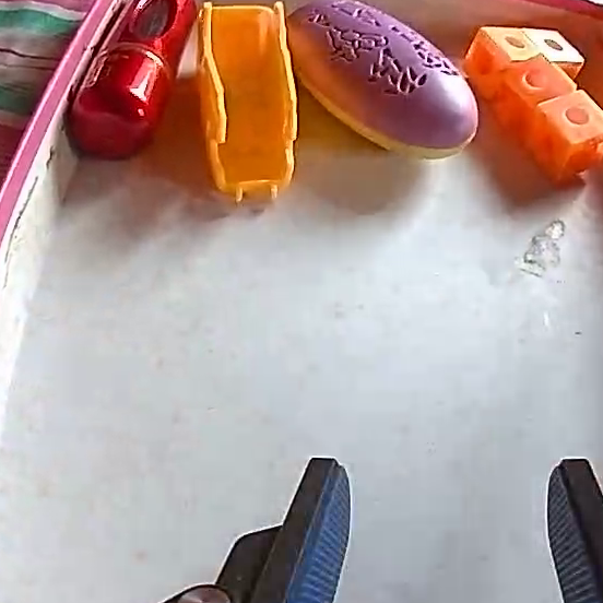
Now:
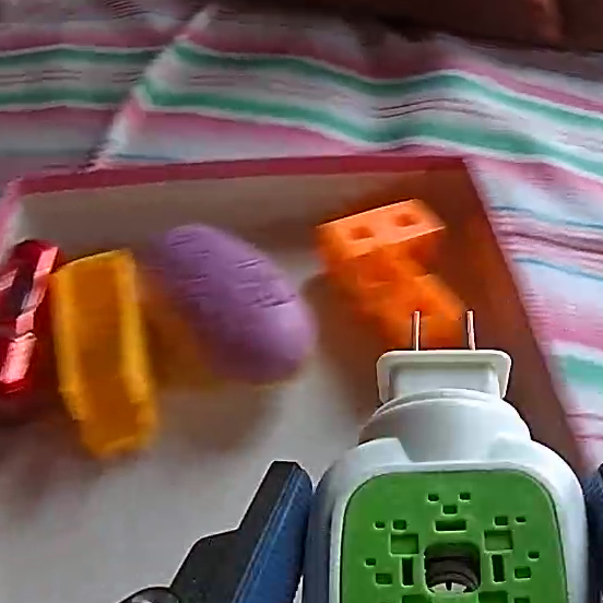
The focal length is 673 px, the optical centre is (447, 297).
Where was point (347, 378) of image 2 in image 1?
[496, 172]
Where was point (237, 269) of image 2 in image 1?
[403, 37]
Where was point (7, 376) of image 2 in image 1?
[139, 92]
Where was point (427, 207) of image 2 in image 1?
[571, 42]
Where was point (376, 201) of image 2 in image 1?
[525, 25]
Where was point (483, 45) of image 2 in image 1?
out of view
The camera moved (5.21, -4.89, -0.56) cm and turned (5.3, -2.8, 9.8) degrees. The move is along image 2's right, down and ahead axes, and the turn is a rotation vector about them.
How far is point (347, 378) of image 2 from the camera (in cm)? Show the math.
Same point in image 1: (496, 172)
Lens distortion: small
With the camera's turn undone = (496, 172) rotated by (-5.3, 2.8, -9.8) degrees = (512, 226)
Disparity in x = 512 - 347 = 165 px
Pixels from centre = 512 - 447 = 65 px
Depth = (focal length * move right - pixels from centre * move ahead) / disparity = (673 * 5.21 - 65 * (-0.56)) / 165 = (3506.33 - (-36.4)) / 165 = 3542.73 / 165 = 21.5 cm
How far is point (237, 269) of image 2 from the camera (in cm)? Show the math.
Same point in image 1: (403, 37)
Lens distortion: too large to triangulate
Depth: about 20.7 cm
